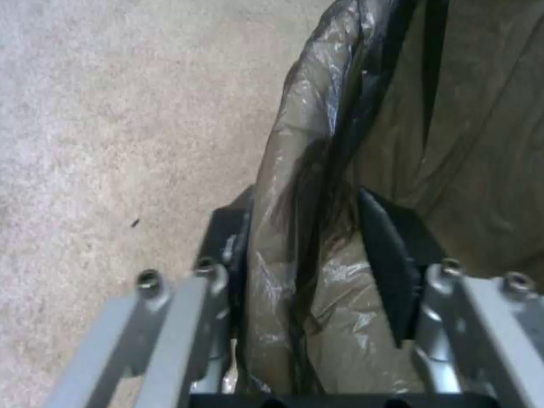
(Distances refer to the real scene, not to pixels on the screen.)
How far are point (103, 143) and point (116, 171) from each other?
0.119 ft

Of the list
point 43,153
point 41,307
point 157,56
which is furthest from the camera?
point 157,56

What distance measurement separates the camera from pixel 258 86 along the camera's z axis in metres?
0.413

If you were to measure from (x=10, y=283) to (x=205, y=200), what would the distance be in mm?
201

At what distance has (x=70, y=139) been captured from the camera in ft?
1.126

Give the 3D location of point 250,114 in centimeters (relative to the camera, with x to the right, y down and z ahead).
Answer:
(-3.0, -9.3, 39.4)

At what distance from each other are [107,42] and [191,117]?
0.155 metres

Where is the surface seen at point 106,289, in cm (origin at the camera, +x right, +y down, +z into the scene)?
(-17.0, 6.6, 29.0)

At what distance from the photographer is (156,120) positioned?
36.7cm

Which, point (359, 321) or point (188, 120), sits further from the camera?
point (188, 120)

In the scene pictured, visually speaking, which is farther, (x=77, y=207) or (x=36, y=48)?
(x=36, y=48)

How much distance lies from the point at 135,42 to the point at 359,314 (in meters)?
0.406

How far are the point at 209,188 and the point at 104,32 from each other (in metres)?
0.245

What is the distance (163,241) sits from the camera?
1.032 feet

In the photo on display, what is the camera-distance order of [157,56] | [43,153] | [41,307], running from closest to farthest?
[41,307]
[43,153]
[157,56]

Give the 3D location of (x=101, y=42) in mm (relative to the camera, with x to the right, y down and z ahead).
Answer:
(-241, -171, 400)

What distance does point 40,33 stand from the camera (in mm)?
392

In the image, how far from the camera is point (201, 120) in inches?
14.87

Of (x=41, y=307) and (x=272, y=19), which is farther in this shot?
(x=272, y=19)

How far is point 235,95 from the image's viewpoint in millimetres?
401

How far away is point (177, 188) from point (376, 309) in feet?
0.821

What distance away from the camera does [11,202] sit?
1.012ft

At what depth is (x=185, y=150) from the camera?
0.359 m
